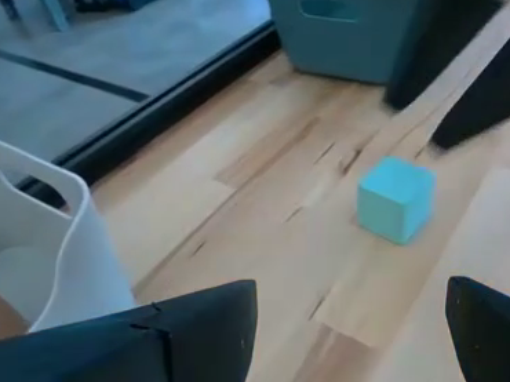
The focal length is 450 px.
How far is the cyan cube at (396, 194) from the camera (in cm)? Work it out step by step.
Actual size ≈ 4.2 cm
Edges: (379, 236), (409, 163)
Apparent size = sqrt((409 - 379)^2 + (236 - 163)^2) = 79 px
Depth = focal length * actual size / apparent size = 450 * 4.2 / 79 = 23.9 cm
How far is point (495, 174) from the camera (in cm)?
27.1
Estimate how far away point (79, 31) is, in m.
2.755
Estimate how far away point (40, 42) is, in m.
2.703
